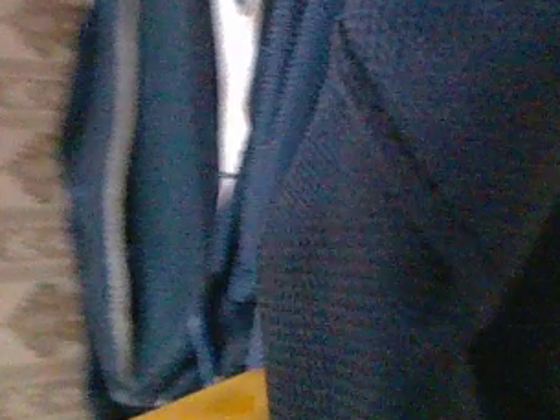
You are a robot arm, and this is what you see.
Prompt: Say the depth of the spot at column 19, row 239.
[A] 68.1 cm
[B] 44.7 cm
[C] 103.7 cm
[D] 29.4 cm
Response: A

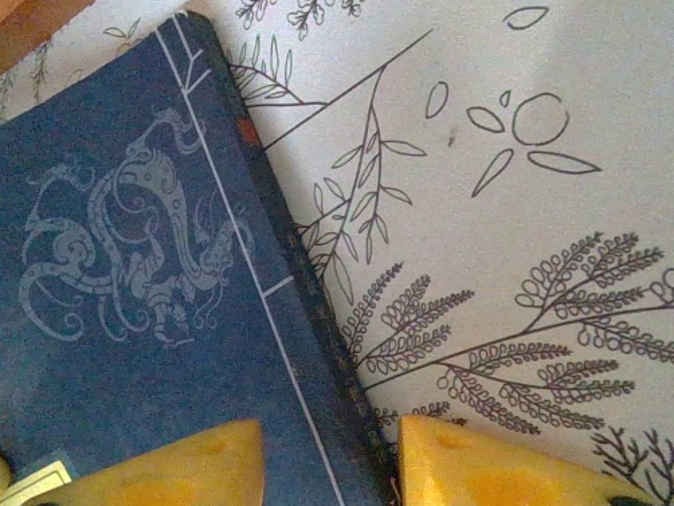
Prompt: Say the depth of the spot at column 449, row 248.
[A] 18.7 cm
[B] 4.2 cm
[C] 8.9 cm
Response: C

